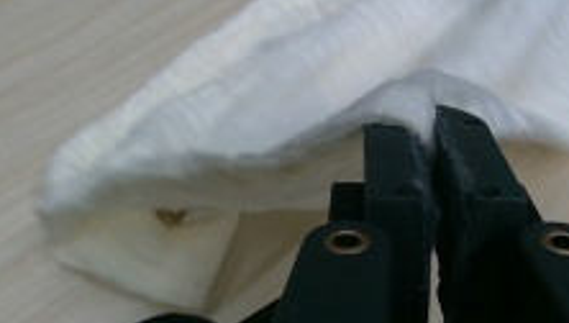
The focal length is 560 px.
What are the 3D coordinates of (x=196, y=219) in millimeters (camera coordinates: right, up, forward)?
(-29, -19, 195)

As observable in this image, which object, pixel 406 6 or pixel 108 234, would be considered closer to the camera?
pixel 108 234

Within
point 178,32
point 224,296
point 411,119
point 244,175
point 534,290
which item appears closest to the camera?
point 534,290

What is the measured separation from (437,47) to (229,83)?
0.292ft

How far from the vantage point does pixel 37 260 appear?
200 mm

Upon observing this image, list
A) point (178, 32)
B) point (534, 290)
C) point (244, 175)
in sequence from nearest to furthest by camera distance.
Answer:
point (534, 290) < point (244, 175) < point (178, 32)

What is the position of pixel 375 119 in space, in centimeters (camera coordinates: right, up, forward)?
(1.8, 0.9, 11.1)

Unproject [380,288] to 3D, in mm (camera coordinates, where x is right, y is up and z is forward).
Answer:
(11, -14, 64)

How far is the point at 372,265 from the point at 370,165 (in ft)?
0.074

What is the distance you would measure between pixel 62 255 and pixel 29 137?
5.2 centimetres

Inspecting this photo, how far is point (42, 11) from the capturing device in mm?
258

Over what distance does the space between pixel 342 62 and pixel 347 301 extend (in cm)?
16.9

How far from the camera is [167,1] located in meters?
0.262

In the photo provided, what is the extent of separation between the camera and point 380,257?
2.73 inches

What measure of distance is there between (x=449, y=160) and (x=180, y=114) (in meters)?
0.143

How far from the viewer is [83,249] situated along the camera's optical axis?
19.8cm

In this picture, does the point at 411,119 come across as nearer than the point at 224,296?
Yes

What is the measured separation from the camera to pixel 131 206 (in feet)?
0.639

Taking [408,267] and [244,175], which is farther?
[244,175]

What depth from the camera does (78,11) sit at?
25.8 cm

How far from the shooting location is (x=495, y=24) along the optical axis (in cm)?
23.2

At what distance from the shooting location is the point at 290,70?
0.219 metres

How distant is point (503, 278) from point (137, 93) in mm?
184
